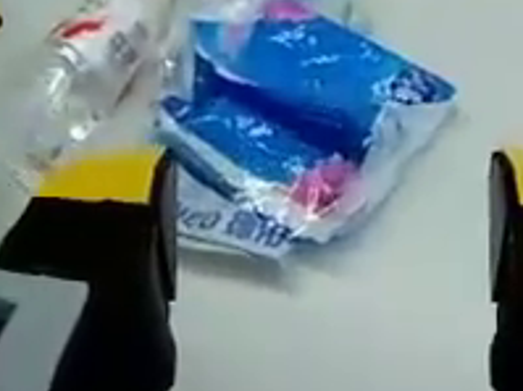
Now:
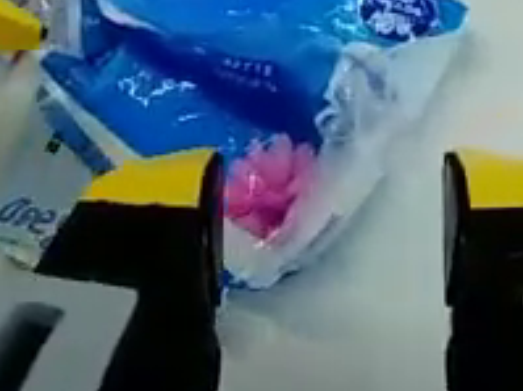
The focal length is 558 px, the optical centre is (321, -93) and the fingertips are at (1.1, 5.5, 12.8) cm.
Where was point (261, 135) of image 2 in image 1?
[321, 152]
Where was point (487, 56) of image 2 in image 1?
[468, 121]
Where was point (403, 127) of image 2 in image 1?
[412, 155]
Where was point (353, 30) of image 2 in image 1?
[385, 95]
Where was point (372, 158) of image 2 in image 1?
[392, 171]
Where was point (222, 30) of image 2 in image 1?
[302, 88]
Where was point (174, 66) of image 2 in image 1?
[267, 110]
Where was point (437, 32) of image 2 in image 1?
[436, 102]
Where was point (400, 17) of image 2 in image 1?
[414, 91]
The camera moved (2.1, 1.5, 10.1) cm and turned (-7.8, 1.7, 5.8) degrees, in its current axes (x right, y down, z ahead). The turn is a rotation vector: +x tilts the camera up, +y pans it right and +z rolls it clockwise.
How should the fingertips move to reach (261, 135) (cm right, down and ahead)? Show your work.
In image 1: (321, 152)
Lens distortion: too large to triangulate
Depth ≈ 14.4 cm
Right of the camera ≈ -1.7 cm
Down from the camera ≈ 6.3 cm
From the fingertips = (right, down, depth) − fingertips = (-1.7, 6.3, 14.4) − (1.1, 5.5, 12.8) = (-2.8, 0.8, 1.6) cm
Between the fingers? no
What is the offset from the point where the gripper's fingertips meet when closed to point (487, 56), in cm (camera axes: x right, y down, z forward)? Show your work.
In image 1: (468, 121)
Lens distortion: too large to triangulate
Depth ≈ 16.2 cm
Right of the camera ≈ 5.1 cm
Down from the camera ≈ 4.6 cm
From the fingertips = (right, down, depth) − fingertips = (5.1, 4.6, 16.2) − (1.1, 5.5, 12.8) = (4.0, -0.9, 3.4) cm
Between the fingers? no
